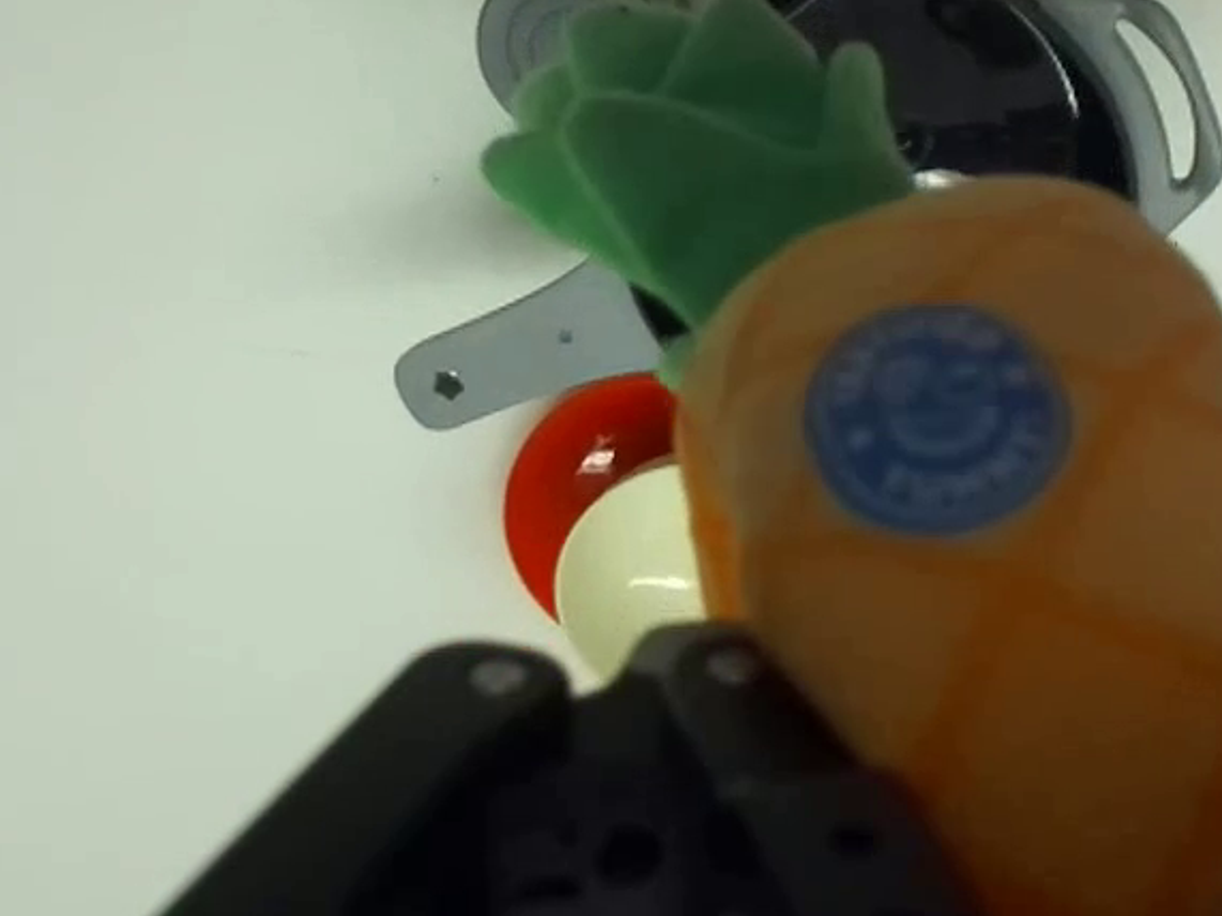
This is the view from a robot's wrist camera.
Operator: After spinning the image half a turn, is the orange toy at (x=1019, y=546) on the right-hand side?
(A) no
(B) yes
Robot: A
Operator: In standard image coordinates, is the x value of the orange toy greater than half the image width?
(A) no
(B) yes
Robot: B
